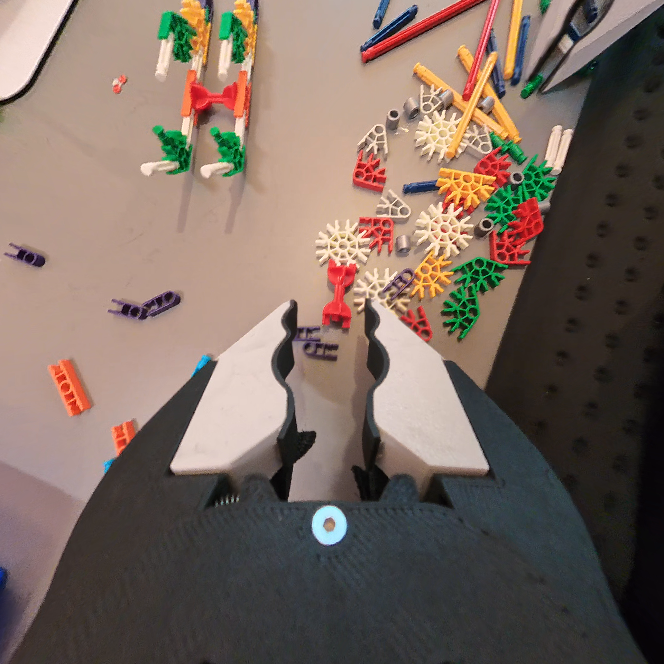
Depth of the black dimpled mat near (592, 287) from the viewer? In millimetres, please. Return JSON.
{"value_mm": 169}
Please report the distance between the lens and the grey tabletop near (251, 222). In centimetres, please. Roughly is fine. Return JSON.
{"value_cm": 20}
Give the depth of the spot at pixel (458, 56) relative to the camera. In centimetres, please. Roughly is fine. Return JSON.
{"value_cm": 21}
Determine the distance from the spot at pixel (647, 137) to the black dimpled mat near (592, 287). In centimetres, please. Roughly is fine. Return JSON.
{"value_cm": 11}
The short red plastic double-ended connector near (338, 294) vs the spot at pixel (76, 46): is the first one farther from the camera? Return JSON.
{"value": false}
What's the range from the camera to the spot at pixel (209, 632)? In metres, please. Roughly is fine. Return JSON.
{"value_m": 0.04}
